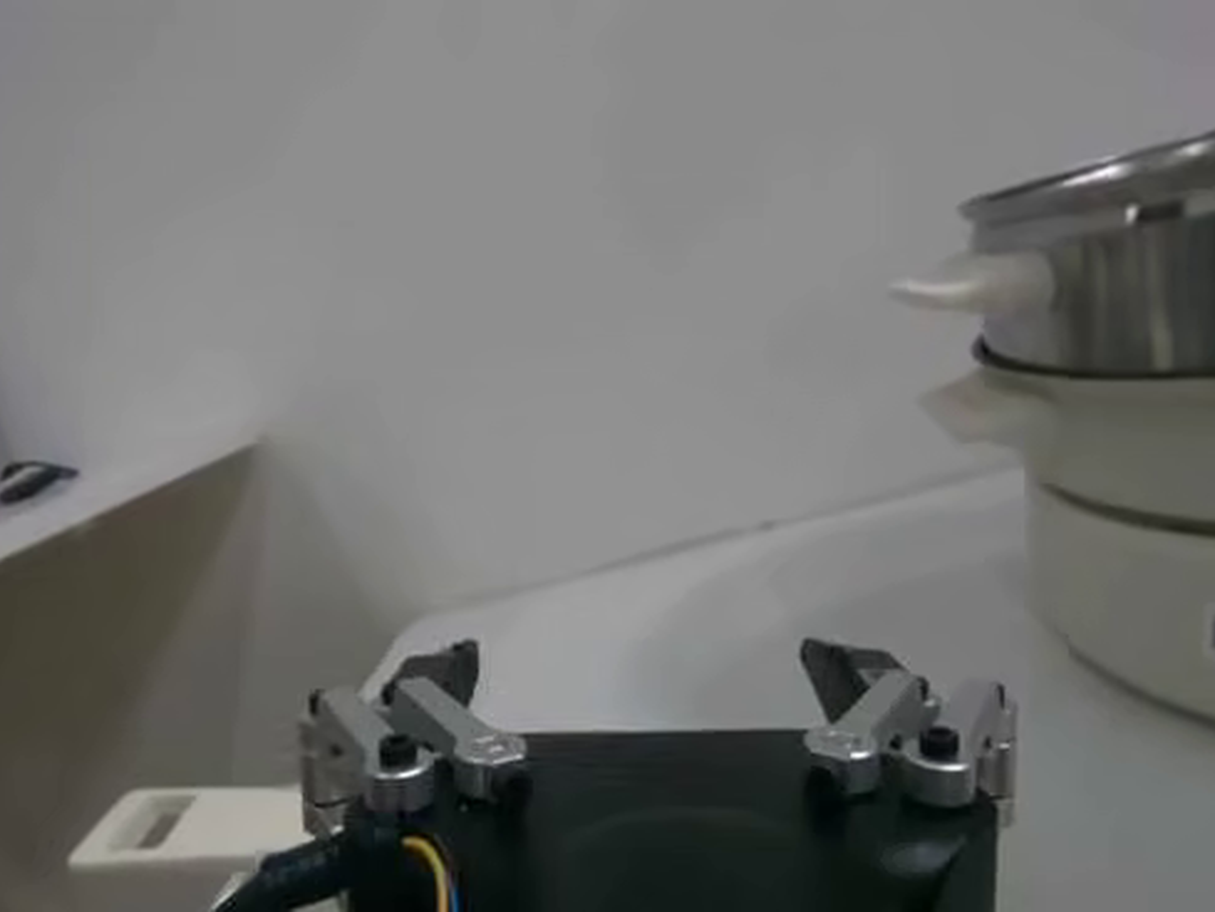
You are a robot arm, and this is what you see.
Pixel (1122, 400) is 148 millimeters above the tabletop.
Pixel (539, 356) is 195 millimeters above the tabletop.
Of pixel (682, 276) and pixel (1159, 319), pixel (1159, 319) is lower.
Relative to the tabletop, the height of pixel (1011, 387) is 150 millimeters.
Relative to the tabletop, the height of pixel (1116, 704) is 0 millimeters.
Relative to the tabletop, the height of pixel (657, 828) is 169 millimeters.
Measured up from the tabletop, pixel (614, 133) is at 346 millimeters.
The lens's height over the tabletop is 249 millimeters.
